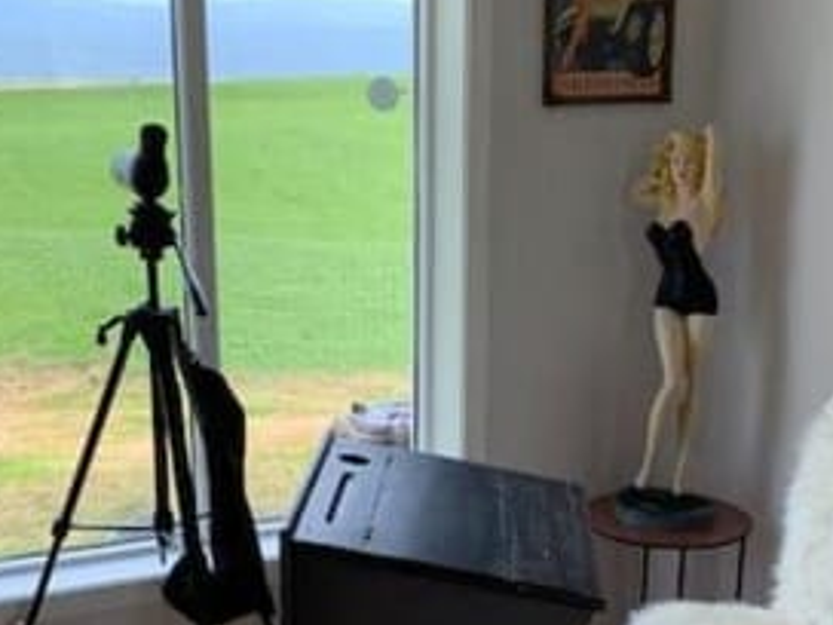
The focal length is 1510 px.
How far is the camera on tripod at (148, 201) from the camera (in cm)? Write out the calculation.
Endpoints: (143, 125), (155, 262)
True size ~ 25.3 cm
Size in the image = sqrt((155 - 143)**2 + (262 - 125)**2) = 138 px
Distance = focal length * true size / size in the image = 1510 * 25.3 / 138 = 276.8 cm
